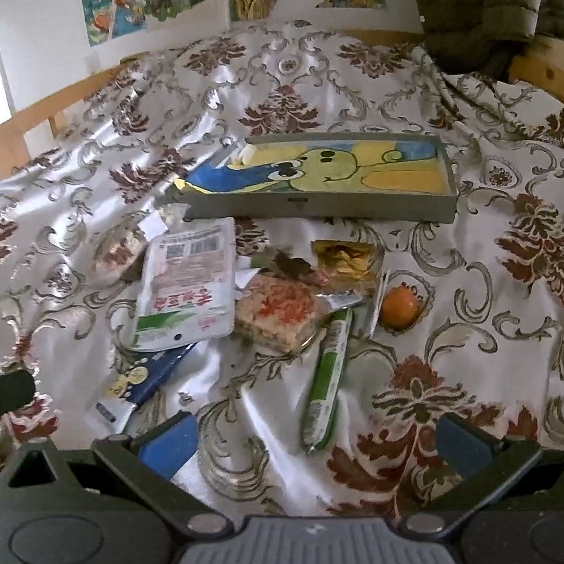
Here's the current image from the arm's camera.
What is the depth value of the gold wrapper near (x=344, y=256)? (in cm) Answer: It's about 38.8cm away.
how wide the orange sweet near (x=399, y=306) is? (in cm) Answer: 3.3cm, roughly.
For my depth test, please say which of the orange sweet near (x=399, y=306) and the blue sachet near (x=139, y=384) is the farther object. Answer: The orange sweet sits farther back.
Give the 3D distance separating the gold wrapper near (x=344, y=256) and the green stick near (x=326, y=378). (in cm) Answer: Estimated: 15.9cm.
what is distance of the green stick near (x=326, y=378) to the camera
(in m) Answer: That's 0.278m.
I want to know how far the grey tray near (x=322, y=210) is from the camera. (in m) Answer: Close to 0.424m.
